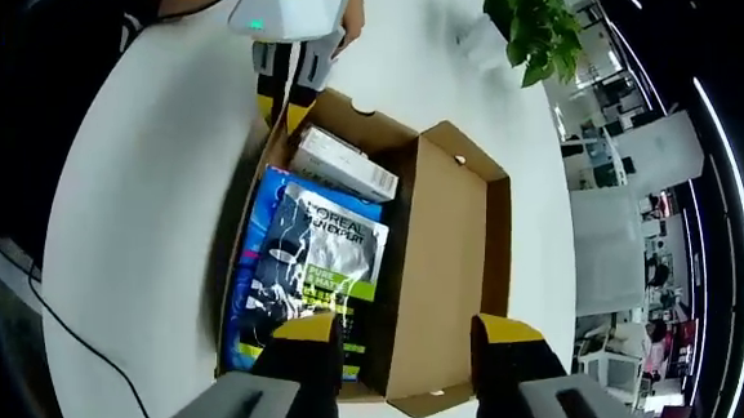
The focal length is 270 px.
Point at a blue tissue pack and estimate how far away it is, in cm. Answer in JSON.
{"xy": [275, 179], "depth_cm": 23.9}
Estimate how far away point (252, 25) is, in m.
0.129
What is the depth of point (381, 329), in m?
0.243
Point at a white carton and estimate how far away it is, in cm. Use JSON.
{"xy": [323, 158], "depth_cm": 26.9}
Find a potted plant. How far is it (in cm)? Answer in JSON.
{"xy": [524, 5], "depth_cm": 44.5}
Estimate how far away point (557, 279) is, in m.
0.638
